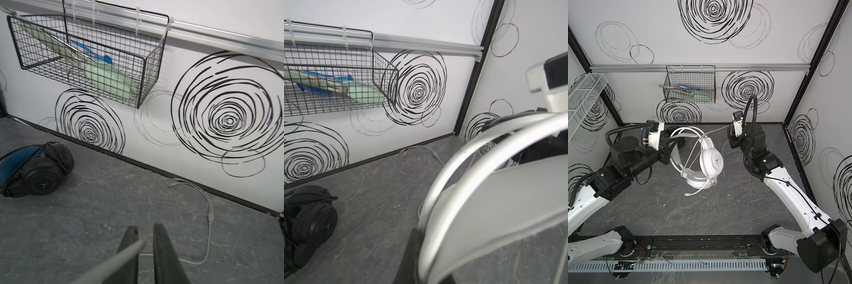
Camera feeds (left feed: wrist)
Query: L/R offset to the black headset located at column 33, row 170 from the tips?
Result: 28.1 centimetres left
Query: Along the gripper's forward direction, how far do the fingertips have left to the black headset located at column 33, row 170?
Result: Around 27.4 centimetres
